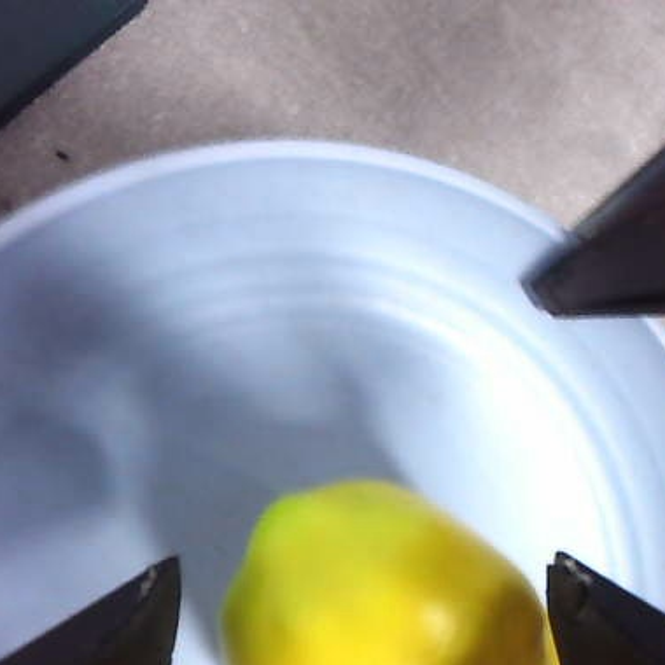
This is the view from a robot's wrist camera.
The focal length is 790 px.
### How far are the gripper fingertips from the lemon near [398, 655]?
Roughly 0.015 metres.

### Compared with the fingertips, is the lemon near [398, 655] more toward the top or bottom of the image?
Bottom.

